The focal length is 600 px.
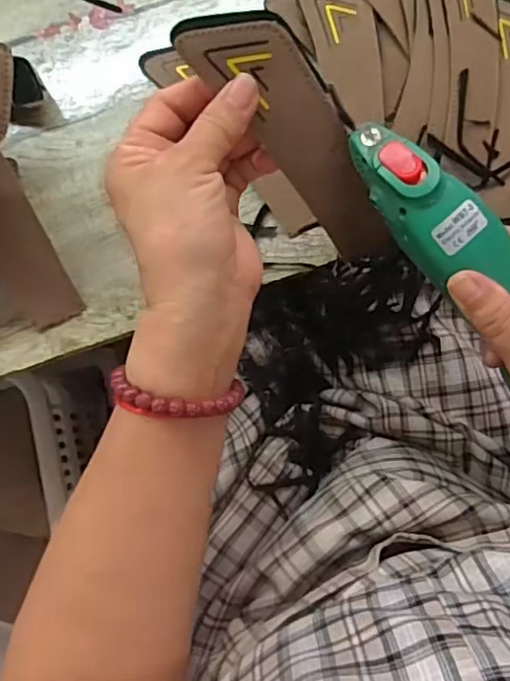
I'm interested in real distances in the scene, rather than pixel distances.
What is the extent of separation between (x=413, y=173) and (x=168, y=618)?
0.775ft

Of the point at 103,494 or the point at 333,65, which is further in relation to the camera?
the point at 333,65

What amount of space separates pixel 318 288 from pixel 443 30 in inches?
7.48

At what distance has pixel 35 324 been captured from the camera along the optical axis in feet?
1.36

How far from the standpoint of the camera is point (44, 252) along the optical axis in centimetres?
39.8

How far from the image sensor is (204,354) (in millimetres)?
276

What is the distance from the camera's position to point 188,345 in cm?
26.9

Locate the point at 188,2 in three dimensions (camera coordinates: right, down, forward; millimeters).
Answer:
(-45, -239, 421)

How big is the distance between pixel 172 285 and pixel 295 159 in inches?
3.90

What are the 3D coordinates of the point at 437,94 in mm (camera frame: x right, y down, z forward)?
(120, -161, 373)

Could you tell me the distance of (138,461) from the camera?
27.7 cm

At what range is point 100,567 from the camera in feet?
0.90

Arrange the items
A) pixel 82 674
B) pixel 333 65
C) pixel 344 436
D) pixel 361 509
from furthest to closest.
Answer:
pixel 344 436 → pixel 333 65 → pixel 361 509 → pixel 82 674

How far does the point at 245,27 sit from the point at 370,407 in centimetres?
25.4

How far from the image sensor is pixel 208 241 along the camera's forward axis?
261 mm

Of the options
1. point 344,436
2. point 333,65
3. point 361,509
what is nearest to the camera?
point 361,509

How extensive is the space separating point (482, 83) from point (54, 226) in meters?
0.30

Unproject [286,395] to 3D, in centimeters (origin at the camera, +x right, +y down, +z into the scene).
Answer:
(2.5, 4.0, 44.2)

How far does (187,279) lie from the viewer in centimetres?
26.2

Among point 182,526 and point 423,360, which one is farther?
point 423,360

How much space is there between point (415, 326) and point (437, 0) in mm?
218

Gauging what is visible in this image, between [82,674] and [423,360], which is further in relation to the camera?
[423,360]

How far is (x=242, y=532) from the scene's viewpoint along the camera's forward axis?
40.1cm
